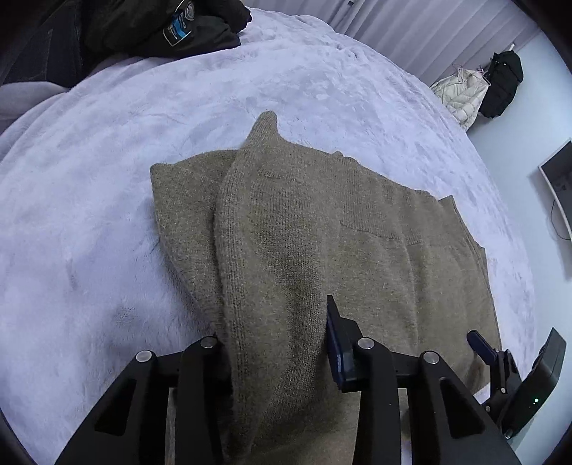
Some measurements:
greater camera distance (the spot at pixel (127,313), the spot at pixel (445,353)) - the spot at pixel (445,353)
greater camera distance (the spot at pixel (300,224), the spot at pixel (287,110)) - the spot at pixel (287,110)
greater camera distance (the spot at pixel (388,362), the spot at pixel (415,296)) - the spot at pixel (415,296)
